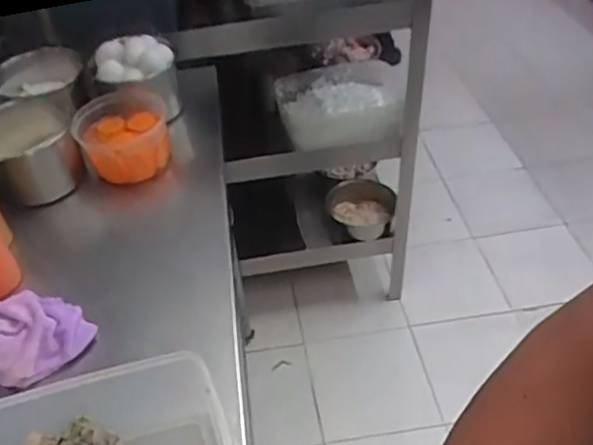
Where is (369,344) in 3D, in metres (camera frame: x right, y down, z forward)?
(0.192, 0.324, 1.618)

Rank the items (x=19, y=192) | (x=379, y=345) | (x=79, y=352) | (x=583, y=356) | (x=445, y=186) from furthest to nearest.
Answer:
(x=445, y=186) → (x=379, y=345) → (x=19, y=192) → (x=79, y=352) → (x=583, y=356)

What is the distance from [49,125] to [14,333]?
397 millimetres

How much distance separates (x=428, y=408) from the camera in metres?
1.61

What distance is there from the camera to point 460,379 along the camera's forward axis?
1.63 meters

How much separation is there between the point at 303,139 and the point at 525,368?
97.2 cm

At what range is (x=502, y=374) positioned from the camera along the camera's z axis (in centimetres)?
38.9

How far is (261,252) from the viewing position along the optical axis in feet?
4.95

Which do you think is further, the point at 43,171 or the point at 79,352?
the point at 43,171

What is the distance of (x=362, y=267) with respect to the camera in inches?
65.32

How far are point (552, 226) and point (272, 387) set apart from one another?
3.463ft

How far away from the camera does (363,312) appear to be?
167.5 cm

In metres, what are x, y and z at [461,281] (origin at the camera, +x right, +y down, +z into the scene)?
(0.455, 0.164, 1.695)

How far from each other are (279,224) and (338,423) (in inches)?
21.07

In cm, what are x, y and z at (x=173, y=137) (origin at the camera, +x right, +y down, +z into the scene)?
(-21.2, -14.6, 103.5)

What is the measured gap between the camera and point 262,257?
59.96 inches

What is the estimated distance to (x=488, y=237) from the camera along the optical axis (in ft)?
6.21

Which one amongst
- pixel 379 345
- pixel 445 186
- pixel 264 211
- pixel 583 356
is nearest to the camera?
pixel 583 356

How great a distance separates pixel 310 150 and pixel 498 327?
29.93 inches

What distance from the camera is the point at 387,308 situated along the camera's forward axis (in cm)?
167.7

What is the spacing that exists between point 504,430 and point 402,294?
1344mm

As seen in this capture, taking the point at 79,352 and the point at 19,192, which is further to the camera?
the point at 19,192

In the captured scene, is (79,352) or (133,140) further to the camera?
(133,140)
